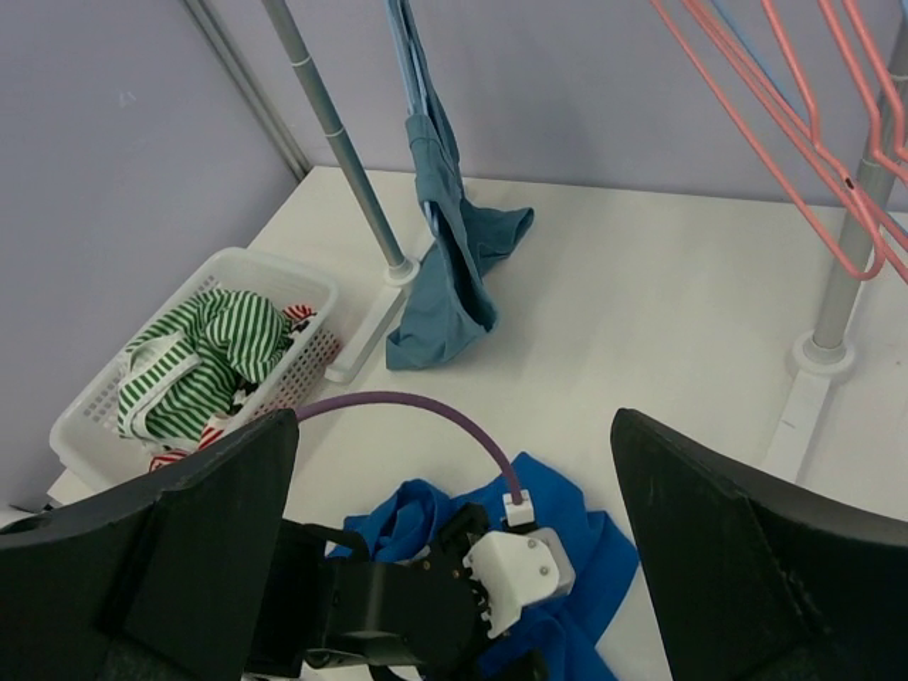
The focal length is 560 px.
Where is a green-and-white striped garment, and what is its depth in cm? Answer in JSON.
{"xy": [219, 339], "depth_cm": 63.9}
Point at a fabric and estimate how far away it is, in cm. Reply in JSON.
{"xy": [565, 627], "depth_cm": 47.7}
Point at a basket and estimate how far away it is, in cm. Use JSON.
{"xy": [87, 440], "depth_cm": 69.7}
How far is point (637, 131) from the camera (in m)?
0.710
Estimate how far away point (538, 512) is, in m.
0.528
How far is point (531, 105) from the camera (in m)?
0.748
